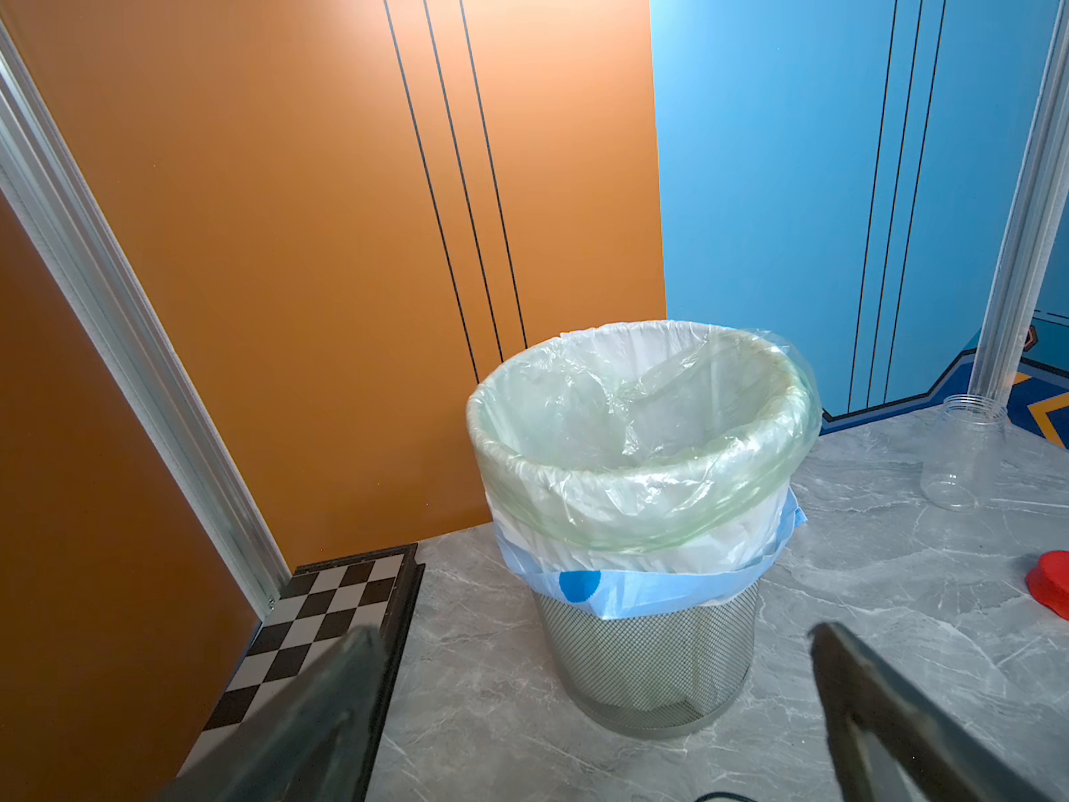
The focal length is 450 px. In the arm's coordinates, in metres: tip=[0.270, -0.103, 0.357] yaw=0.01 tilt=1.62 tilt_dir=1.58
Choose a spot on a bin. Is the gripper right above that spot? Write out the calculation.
Bin: at (638, 432)
Going straight down, the gripper lands: below the image
Error right in the image ≈ 0.027 m
Error up in the image ≈ 0.371 m
Image right, in the arm's axes = (cos(yaw), sin(yaw)) = (cos(0.01), sin(0.01)) = (1.000, 0.010)
Image up, in the arm's axes = (-sin(yaw), cos(yaw)) = (-0.010, 1.000)
Move = error right × image right + error up × image up = 0.027 × (1.000, 0.010) + 0.371 × (-0.010, 1.000) = (0.023, 0.371) m
New position = tip + move = (0.270, -0.103) + (0.023, 0.371) = (0.293, 0.268) m
Length of the move = √(0.023² + 0.371²) = 0.372 m
Lined up (within 0.02 m)? 0.372 ≥ 0.02, so no
